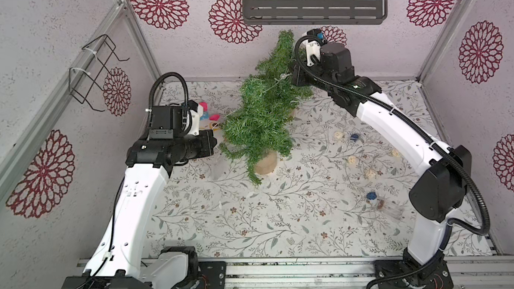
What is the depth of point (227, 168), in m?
0.97
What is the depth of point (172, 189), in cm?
91.7
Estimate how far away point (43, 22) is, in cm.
66.1
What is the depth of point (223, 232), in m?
0.83
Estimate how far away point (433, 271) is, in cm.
66.5
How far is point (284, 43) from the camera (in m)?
0.83
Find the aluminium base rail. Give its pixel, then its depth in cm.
(341, 277), 76.7 cm
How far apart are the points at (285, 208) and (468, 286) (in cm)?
53.0
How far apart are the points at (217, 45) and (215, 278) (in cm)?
82.2
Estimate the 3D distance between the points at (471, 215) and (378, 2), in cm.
74.7
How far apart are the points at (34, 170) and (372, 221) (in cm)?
90.0
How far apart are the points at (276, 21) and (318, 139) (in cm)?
45.2
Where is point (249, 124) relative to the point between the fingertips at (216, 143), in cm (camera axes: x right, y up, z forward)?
9.7, 5.6, -3.7
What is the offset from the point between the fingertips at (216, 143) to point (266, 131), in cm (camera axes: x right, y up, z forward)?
14.3, 4.0, -5.6
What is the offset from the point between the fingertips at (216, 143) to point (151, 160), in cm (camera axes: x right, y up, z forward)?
-6.1, 0.4, -26.6
